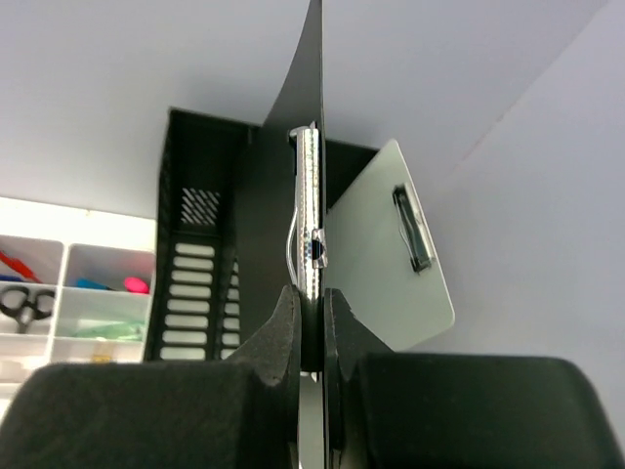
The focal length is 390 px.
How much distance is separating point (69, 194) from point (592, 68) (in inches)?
26.21

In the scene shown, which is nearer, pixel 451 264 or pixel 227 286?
pixel 451 264

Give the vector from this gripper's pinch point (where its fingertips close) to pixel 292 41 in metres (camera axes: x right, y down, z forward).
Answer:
(-0.022, -0.208, 0.212)

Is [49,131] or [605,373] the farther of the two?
[49,131]

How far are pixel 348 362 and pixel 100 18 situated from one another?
0.39 metres

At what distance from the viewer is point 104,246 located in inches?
17.46

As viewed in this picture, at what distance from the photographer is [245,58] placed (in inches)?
14.80

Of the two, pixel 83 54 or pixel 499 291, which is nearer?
pixel 83 54

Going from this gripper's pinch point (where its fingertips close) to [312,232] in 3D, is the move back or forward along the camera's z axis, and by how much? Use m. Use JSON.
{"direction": "back", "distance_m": 0.020}

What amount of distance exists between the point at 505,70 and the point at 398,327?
0.29 m

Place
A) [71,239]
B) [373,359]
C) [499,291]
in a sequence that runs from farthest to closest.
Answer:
[71,239] > [499,291] > [373,359]

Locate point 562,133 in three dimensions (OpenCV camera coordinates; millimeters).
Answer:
(248, -105, 385)

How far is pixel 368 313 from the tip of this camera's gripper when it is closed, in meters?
0.32

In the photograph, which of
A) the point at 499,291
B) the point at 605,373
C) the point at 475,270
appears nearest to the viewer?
the point at 605,373

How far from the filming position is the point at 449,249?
533 mm

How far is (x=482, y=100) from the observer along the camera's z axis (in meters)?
0.43

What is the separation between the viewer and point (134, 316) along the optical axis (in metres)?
0.50

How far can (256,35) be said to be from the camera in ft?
1.17

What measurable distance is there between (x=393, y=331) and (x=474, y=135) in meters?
0.27

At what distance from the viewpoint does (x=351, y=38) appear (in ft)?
1.19

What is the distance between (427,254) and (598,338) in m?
0.16

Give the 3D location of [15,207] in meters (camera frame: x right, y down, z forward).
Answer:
(-0.448, -0.044, 0.563)

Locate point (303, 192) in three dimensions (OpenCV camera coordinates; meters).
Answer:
(-0.005, -0.015, 0.131)

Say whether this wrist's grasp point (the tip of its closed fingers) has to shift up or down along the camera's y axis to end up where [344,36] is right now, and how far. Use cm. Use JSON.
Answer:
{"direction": "up", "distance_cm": 21.2}

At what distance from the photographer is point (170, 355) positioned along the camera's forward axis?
1.744 feet

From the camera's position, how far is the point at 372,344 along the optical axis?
0.294ft

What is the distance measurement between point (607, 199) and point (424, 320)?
19.3 cm
